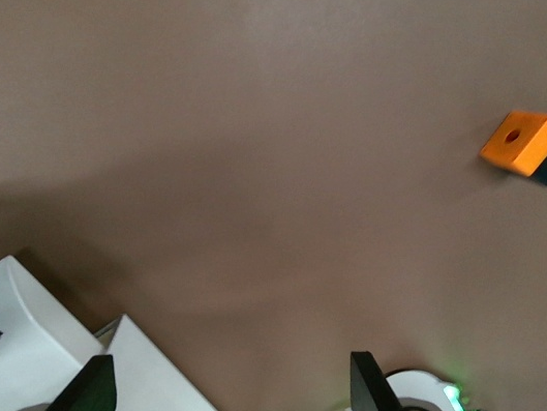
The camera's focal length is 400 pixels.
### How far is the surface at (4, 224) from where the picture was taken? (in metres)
Maybe 0.549 metres.

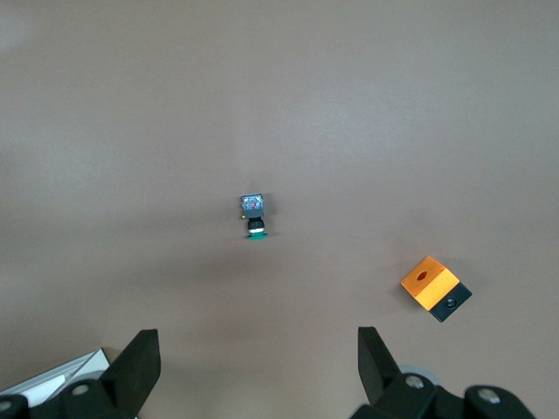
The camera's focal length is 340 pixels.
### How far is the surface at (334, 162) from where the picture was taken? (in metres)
Maybe 0.592 metres.

